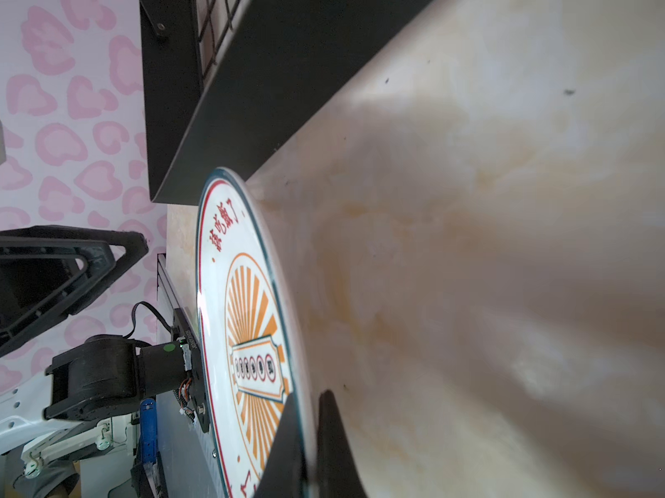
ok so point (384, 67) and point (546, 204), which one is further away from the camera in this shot Point (384, 67).
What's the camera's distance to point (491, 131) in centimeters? Roughly 10.1 centimetres.
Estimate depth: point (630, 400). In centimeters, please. Roughly 8.0 centimetres.
